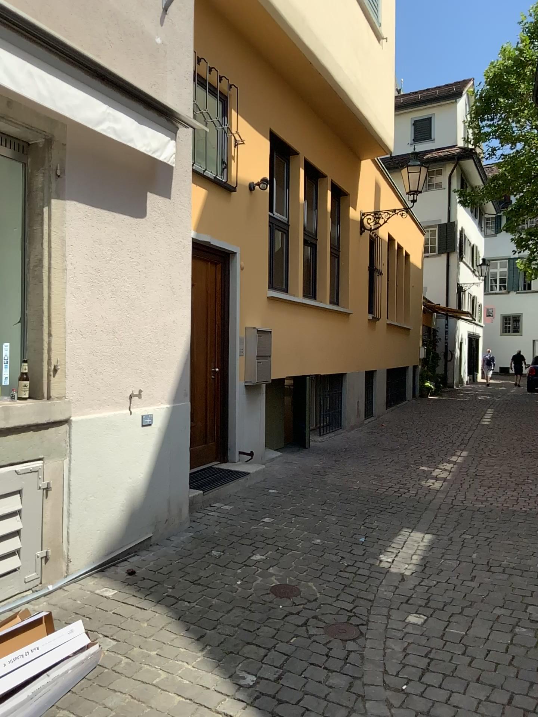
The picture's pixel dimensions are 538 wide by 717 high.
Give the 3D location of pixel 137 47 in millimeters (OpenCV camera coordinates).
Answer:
(-908, -2111, 4090)

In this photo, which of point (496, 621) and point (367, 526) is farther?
point (367, 526)

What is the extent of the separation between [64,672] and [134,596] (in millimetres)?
979

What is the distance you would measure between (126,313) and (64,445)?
38.8 inches

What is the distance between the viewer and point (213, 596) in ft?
11.4

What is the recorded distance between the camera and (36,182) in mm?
3525

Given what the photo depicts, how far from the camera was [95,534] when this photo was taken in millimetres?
3818

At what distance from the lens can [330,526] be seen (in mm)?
4895

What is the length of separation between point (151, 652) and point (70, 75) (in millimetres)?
3046

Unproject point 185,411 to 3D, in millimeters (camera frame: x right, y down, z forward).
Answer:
(-659, 428, 4633)

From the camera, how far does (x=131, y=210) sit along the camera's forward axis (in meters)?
4.07

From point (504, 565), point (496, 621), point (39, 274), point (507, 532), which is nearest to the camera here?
point (496, 621)

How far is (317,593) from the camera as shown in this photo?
3621 millimetres

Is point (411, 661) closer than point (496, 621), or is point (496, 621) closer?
point (411, 661)

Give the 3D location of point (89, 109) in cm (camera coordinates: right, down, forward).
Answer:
(-104, -142, 343)

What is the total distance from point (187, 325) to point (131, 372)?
0.75m

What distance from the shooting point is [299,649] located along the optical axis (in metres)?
2.97

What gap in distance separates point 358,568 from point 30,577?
2.08 metres

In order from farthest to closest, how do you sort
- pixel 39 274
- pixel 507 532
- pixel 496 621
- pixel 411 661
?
pixel 507 532 > pixel 39 274 > pixel 496 621 > pixel 411 661

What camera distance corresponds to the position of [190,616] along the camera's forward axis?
3.23 m

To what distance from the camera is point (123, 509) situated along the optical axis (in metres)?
4.06

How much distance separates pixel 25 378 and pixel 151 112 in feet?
6.47
